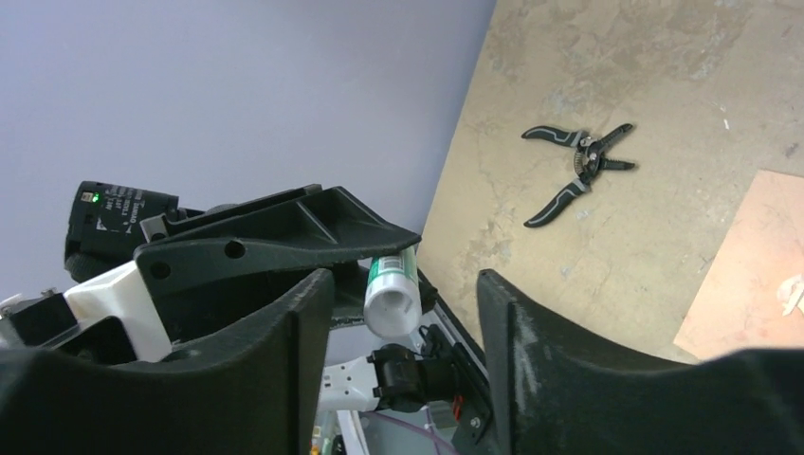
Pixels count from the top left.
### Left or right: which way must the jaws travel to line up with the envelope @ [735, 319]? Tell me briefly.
To line up with the envelope @ [735, 319], the gripper must shift right.

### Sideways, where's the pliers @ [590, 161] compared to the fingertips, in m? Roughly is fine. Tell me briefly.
The TCP must translate sideways to align with the pliers @ [590, 161], by 0.20 m right.

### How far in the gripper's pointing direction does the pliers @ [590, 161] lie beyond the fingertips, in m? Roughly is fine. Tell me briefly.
The approach-axis offset between the TCP and the pliers @ [590, 161] is 0.29 m.

